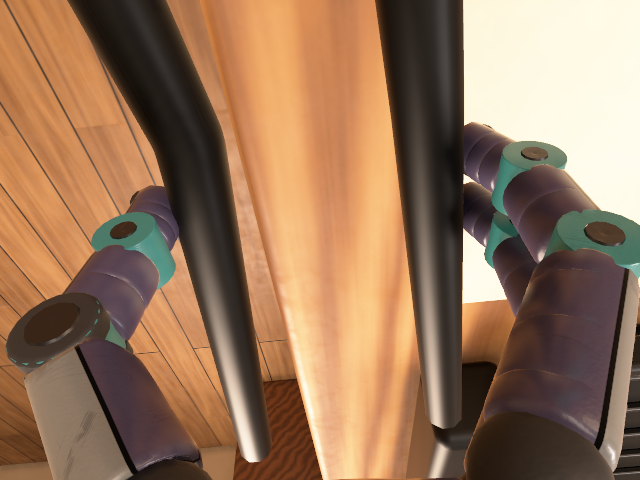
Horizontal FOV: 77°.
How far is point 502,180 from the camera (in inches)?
3.67

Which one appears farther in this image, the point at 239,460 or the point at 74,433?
the point at 239,460

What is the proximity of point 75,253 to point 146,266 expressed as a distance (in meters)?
1.420

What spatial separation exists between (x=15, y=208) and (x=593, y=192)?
140.3cm

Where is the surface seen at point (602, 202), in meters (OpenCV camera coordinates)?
(0.212, -0.028, 0.300)

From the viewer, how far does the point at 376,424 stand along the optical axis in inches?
21.47

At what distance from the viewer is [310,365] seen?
0.439 m

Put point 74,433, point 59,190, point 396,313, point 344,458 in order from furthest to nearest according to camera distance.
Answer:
point 59,190, point 344,458, point 396,313, point 74,433

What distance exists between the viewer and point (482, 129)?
0.334ft

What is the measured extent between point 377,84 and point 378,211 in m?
0.096

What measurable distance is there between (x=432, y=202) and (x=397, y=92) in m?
0.031

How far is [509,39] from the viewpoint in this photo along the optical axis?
22.0 cm

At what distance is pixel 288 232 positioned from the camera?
1.018 ft

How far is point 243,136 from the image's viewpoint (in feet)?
0.843

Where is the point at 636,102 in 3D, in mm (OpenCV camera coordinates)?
(197, -85, 248)

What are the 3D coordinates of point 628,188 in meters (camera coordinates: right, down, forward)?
(0.226, -0.038, 0.292)

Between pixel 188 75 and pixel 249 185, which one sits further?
pixel 249 185

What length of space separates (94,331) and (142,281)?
18mm

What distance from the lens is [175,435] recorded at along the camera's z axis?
2.42 inches

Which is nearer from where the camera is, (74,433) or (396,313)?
(74,433)

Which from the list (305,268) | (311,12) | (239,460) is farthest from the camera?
(239,460)

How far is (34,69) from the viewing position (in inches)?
36.16

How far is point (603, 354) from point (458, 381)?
0.422 feet
